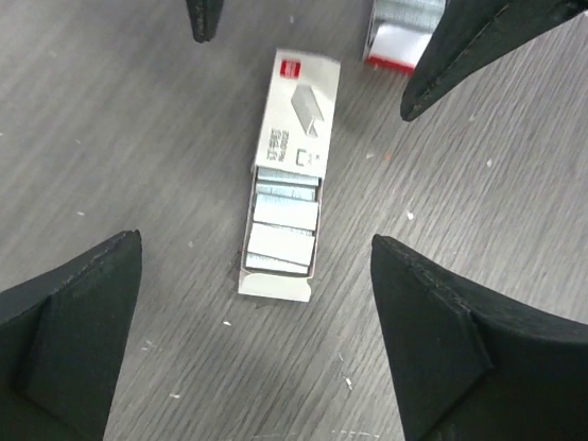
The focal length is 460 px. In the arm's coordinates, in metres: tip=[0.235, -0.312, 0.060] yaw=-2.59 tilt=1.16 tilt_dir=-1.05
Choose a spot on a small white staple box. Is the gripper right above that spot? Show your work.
Small white staple box: at (298, 114)
Going straight down, the gripper lands at: (249, 259)
Offset right in the image ≈ 0.020 m
Offset up in the image ≈ 0.062 m
Image right, in the arm's axes = (cos(yaw), sin(yaw)) = (cos(-2.59), sin(-2.59)) = (-0.852, -0.524)
Image up, in the arm's axes = (-sin(yaw), cos(yaw)) = (0.524, -0.852)
Move = offset right × image right + offset up × image up = 0.020 × (-0.852, -0.524) + 0.062 × (0.524, -0.852) = (0.015, -0.063) m
Goal = tip + move = (0.235, -0.312) + (0.015, -0.063) = (0.250, -0.375) m
Distance to move = √(0.015² + (-0.063)²) = 0.065 m
Lined up (within 0.02 m)? 0.065 ≥ 0.02, so no
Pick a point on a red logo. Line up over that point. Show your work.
Red logo: at (290, 69)
Going straight down, the gripper lands at: (249, 259)
Offset right in the image ≈ 0.017 m
Offset up in the image ≈ 0.082 m
Image right, in the arm's axes = (cos(yaw), sin(yaw)) = (cos(-2.59), sin(-2.59)) = (-0.852, -0.524)
Image up, in the arm's axes = (-sin(yaw), cos(yaw)) = (0.524, -0.852)
Move = offset right × image right + offset up × image up = 0.017 × (-0.852, -0.524) + 0.082 × (0.524, -0.852) = (0.028, -0.079) m
Goal = tip + move = (0.235, -0.312) + (0.028, -0.079) = (0.263, -0.391) m
Distance to move = √(0.028² + (-0.079)²) = 0.084 m
Lined up before the move (within 0.02 m)? 0.084 ≥ 0.02, so no
